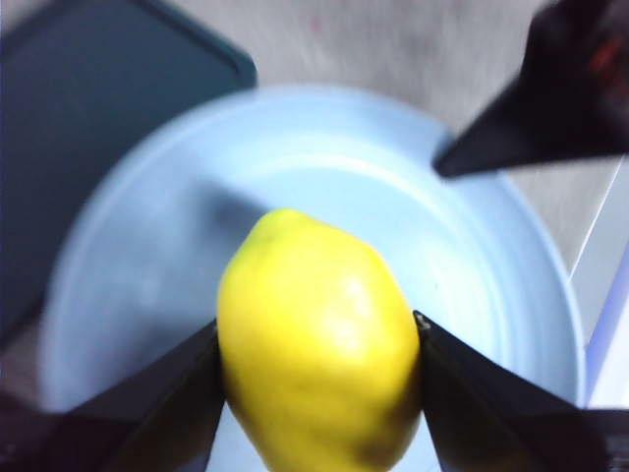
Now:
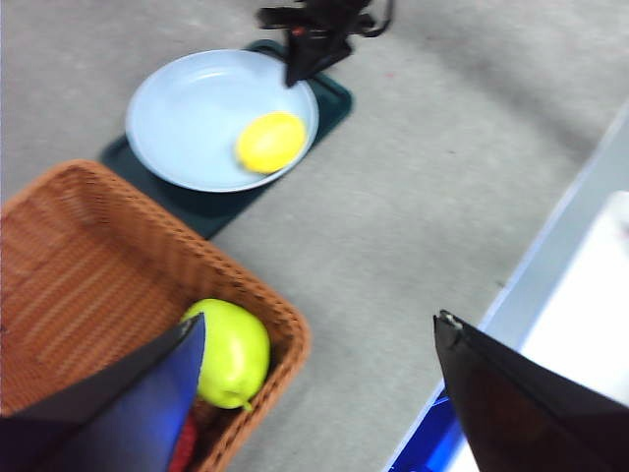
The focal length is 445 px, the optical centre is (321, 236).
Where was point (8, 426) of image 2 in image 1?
on the gripper
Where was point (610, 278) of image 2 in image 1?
out of view
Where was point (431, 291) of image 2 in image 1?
hidden
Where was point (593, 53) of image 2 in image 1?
out of view
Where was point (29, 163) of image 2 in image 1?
out of view
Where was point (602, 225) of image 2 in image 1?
out of view
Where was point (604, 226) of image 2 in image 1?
out of view
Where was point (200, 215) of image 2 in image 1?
out of view
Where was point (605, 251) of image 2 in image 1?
out of view
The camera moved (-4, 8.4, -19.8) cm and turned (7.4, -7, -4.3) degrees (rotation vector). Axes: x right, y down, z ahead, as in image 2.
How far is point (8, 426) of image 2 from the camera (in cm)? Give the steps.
In image 1: it moves with the camera, so can't triangulate
Depth by eye ≈ 5.9 cm
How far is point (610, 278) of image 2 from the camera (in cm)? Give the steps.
In image 1: out of view, so can't triangulate
Depth by eye ≈ 44.6 cm
